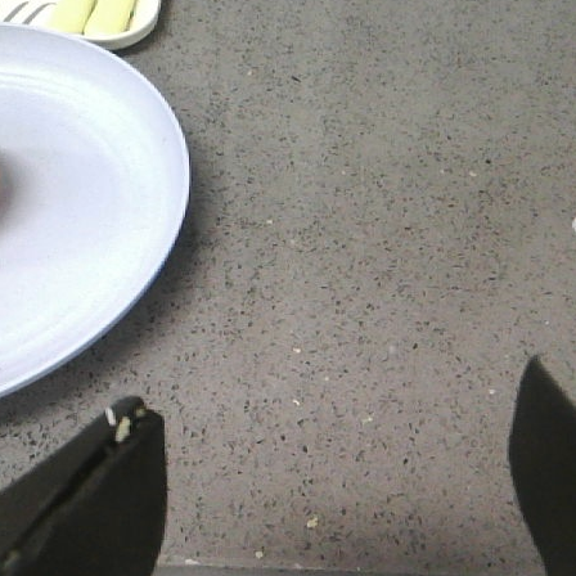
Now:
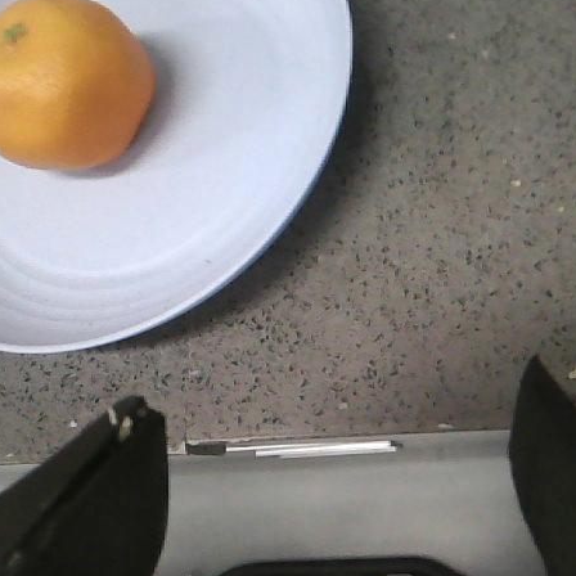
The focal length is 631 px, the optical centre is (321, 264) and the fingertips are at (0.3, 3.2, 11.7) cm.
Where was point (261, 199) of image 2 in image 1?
[69, 320]
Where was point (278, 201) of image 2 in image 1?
[85, 324]
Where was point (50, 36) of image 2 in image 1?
out of view
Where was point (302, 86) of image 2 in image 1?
[134, 230]
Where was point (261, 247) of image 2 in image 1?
[58, 362]
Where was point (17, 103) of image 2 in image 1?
out of view
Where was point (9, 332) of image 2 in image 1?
out of view
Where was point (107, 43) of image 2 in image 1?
out of view
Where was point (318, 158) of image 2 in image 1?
[133, 293]
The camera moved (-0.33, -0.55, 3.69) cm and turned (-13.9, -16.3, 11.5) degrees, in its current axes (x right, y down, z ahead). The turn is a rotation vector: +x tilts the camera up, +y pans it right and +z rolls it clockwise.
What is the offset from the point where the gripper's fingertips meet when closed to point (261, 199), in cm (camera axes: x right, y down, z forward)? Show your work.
Same point in image 1: (69, 320)
Lens distortion: small
With the camera's turn undone = (69, 320) rotated by (13.9, 16.3, -11.5) degrees = (260, 196)
Parallax in y = 196 - 199 = -3 px, too small to triangulate
Depth by eye ≈ 25.2 cm
Right of the camera = (x - centre x) * depth / focal length = (261 - 321) * 25.2 / 631 = -2.4 cm
Down from the camera = (y - centre y) * depth / focal length = (199 - 264) * 25.2 / 631 = -2.6 cm
From the fingertips = (right, down, depth) - fingertips = (-2.4, -2.6, 25.2) - (0.3, 3.2, 11.7) = (-2.7, -5.8, 13.5) cm
Would closing now pinch that exact spot? no
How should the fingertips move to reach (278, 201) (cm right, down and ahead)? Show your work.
Same point in image 1: (85, 324)
Lens distortion: small
With the camera's turn undone = (85, 324) rotated by (13.9, 16.3, -11.5) degrees = (275, 197)
Parallax in y = 197 - 201 = -4 px, too small to triangulate
Depth by eye ≈ 24.3 cm
Right of the camera = (x - centre x) * depth / focal length = (278 - 321) * 24.3 / 631 = -1.7 cm
Down from the camera = (y - centre y) * depth / focal length = (201 - 264) * 24.3 / 631 = -2.4 cm
From the fingertips = (right, down, depth) - fingertips = (-1.7, -2.4, 24.3) - (0.3, 3.2, 11.7) = (-2.0, -5.6, 12.6) cm
Would closing now pinch that exact spot? no
